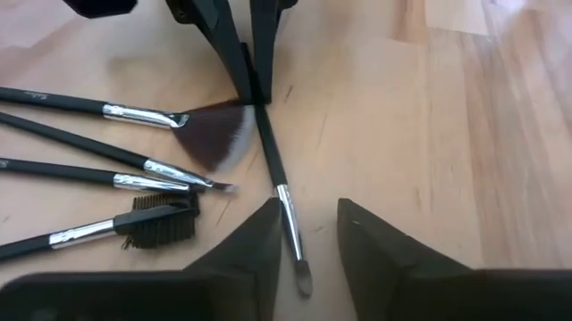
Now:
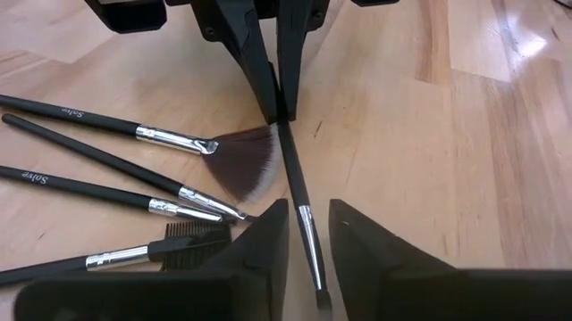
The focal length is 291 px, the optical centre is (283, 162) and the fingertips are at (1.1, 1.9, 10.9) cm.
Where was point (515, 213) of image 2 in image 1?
[488, 163]
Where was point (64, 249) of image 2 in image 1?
[28, 229]
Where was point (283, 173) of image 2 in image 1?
[258, 144]
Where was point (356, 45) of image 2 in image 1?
[329, 7]
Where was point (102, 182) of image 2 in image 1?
[65, 161]
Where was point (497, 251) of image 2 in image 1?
[470, 203]
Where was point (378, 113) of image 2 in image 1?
[350, 75]
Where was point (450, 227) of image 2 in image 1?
[423, 181]
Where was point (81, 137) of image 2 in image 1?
[45, 120]
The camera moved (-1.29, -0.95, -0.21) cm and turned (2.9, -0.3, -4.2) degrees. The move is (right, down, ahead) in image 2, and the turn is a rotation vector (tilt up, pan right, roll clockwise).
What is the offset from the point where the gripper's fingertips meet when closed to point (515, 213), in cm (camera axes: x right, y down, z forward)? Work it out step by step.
In image 1: (488, 163)
Lens distortion: small
With the camera's turn undone = (488, 163) rotated by (-2.9, 0.3, 4.2) degrees = (490, 193)
Parallax in x = 490 − 515 = -25 px
Pixels from centre = 490 − 283 = 207 px
Depth = (focal length × move right − pixels from centre × move ahead) / parallax = (291 × (-1.29) − 207 × (-0.21)) / (-25) = (-375.39 − (-43.47)) / (-25) = -331.92 / (-25) = 13.3 cm
Right of the camera = (x − centre x) × depth / focal length = (515 − 283) × 13.3 / 291 = 10.6 cm
Down from the camera = (y − centre y) × depth / focal length = (213 − 162) × 13.3 / 291 = 2.3 cm
Offset = (right, down, depth) − fingertips = (10.6, 2.3, 13.3) − (1.1, 1.9, 10.9) = (9.5, 0.4, 2.4) cm
Is that point where the fingertips would close? no
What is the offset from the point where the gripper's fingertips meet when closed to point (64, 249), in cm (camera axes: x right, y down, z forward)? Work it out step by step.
In image 1: (28, 229)
Lens distortion: small
With the camera's turn undone = (28, 229) rotated by (-2.9, 0.3, 4.2) degrees = (23, 225)
Parallax in x = 23 − 64 = -41 px
Pixels from centre = 23 − 283 = -260 px
Depth = (focal length × move right − pixels from centre × move ahead) / parallax = (291 × (-1.29) − (-260) × (-0.21)) / (-41) = (-375.39 − 54.6) / (-41) = -429.99 / (-41) = 10.5 cm
Right of the camera = (x − centre x) × depth / focal length = (64 − 283) × 10.5 / 291 = -7.9 cm
Down from the camera = (y − centre y) × depth / focal length = (249 − 162) × 10.5 / 291 = 3.1 cm
Offset = (right, down, depth) − fingertips = (-7.9, 3.1, 10.5) − (1.1, 1.9, 10.9) = (-9.0, 1.2, -0.4) cm
Is that point where the fingertips would close? no
